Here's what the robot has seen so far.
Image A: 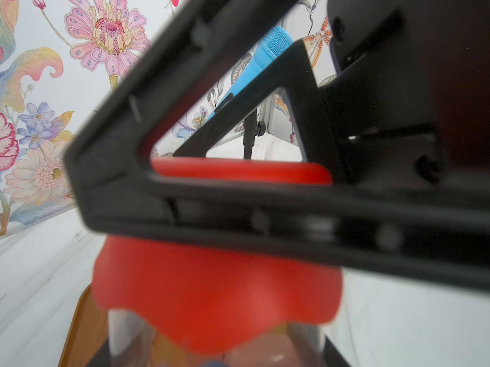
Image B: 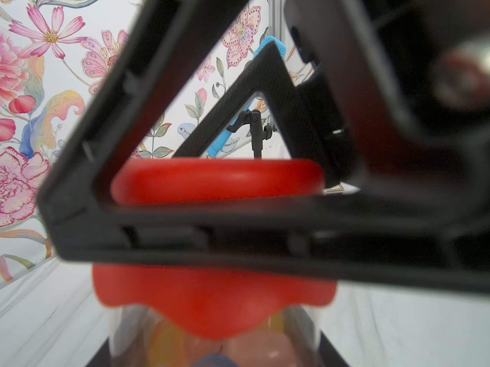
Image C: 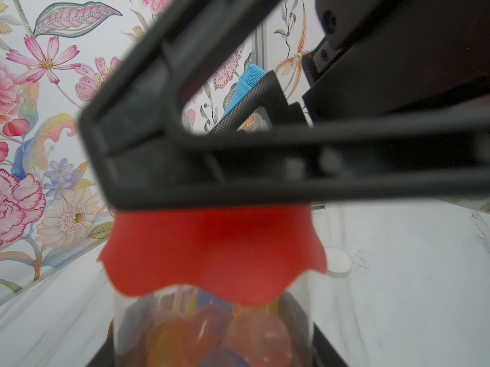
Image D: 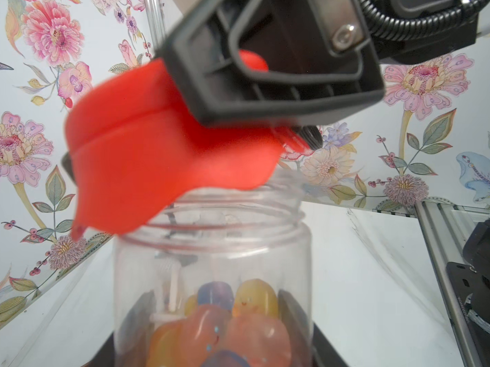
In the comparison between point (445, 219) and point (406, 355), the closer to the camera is point (406, 355).
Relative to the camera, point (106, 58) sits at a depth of 57.7 centimetres.
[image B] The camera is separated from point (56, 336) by 32.1 centimetres.
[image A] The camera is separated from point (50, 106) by 36.7 centimetres.
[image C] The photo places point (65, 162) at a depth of 42.9 centimetres.
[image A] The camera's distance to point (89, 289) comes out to 31.2 centimetres.
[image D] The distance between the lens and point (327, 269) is 48.6 centimetres.
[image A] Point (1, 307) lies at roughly 28.6 centimetres from the camera.
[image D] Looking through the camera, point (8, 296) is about 42.0 centimetres away.
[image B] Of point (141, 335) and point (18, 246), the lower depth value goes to point (141, 335).
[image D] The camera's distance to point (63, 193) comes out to 50.5 centimetres.
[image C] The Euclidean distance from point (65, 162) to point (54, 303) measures 25.0 centimetres.
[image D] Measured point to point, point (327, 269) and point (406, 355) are 15.6 centimetres apart.
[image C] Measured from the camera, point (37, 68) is 36.1 centimetres away.
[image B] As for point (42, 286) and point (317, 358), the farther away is point (42, 286).
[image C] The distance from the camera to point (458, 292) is 39.7 centimetres.
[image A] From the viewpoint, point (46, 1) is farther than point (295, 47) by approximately 21.7 centimetres.
